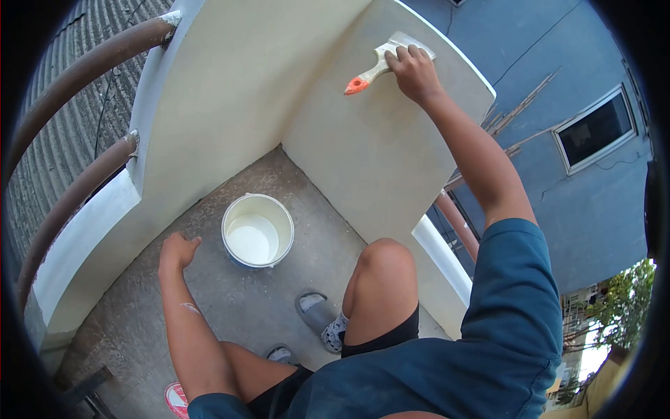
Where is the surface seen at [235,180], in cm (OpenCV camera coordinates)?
(-35.3, -10.6, 69.5)

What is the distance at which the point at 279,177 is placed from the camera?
78.4 centimetres

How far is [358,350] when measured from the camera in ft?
1.323

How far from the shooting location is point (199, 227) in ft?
1.917

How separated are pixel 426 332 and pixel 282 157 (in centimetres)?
104.1

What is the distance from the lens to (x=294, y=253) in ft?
2.335

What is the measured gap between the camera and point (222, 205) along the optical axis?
2.115 feet

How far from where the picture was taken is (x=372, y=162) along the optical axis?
0.594 metres

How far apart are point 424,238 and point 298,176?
1.716 ft

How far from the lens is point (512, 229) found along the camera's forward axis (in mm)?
183

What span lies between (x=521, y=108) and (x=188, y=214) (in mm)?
2777

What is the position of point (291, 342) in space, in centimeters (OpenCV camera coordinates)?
(-14.3, 43.1, 59.3)

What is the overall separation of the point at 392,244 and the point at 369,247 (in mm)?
53

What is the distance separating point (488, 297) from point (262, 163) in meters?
0.789

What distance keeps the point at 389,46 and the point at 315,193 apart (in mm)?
604

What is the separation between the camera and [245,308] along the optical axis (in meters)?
0.577

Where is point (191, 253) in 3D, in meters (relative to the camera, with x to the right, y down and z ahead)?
(-0.271, 0.082, 0.333)

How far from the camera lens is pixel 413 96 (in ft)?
1.048
